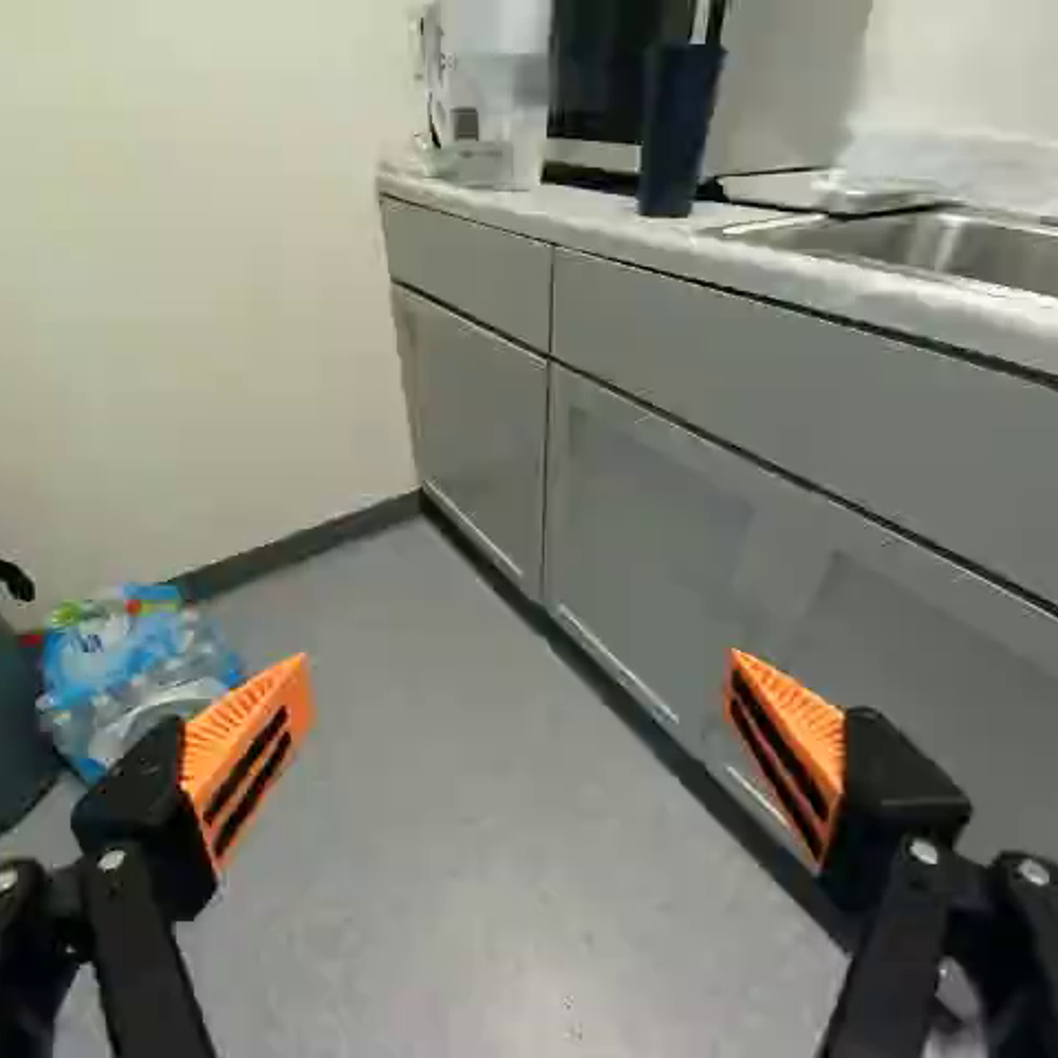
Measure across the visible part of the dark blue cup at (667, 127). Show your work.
Real size ≈ 7.5 cm
Edge pixels: (643, 124), (707, 133)
Size in the image = √((707 − 643)² + (133 − 124)²) = 65 px
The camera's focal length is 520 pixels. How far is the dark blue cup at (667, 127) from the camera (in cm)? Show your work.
Distance from the camera = focal length × real size ÷ size in the image = 520 × 7.5 ÷ 65 = 60.0 cm
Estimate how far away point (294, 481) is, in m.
1.308
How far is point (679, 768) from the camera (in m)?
0.953
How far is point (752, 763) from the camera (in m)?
0.801
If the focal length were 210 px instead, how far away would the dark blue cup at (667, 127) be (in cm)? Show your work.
Distance from the camera = focal length × real size ÷ size in the image = 210 × 7.5 ÷ 65 = 24.2 cm
